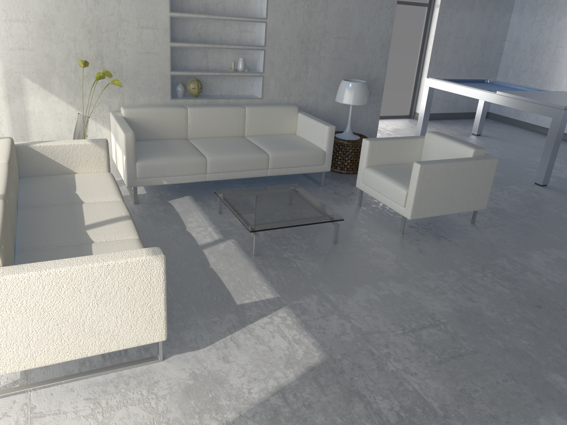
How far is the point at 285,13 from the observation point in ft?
15.6

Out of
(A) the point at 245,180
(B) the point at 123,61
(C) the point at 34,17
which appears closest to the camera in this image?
(C) the point at 34,17

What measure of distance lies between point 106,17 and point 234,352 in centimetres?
314

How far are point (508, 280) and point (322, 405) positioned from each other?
1804mm

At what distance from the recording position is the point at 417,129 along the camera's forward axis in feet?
22.6

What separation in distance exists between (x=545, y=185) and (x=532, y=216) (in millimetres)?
1087

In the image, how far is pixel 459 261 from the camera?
3479mm

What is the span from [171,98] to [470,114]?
230 inches

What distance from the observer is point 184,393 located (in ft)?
6.97

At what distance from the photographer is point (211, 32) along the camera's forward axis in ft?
15.5

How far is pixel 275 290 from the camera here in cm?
295

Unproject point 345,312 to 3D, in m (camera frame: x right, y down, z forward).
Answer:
(0.35, 0.57, 2.79)

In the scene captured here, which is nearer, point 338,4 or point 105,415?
point 105,415

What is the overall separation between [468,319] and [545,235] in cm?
168

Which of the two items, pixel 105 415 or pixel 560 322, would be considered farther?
pixel 560 322

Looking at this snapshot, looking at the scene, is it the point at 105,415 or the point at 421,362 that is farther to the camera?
the point at 421,362

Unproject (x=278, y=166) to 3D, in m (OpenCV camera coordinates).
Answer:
(-0.04, -0.41, 4.40)

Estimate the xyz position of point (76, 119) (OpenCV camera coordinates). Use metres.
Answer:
(-1.82, -0.82, 4.32)

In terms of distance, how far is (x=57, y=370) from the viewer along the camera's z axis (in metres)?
2.20

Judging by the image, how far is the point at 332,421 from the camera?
204 cm

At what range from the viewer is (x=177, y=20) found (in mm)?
4564

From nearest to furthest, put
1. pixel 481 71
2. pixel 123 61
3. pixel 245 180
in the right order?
pixel 123 61 < pixel 245 180 < pixel 481 71

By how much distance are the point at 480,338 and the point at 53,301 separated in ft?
6.97
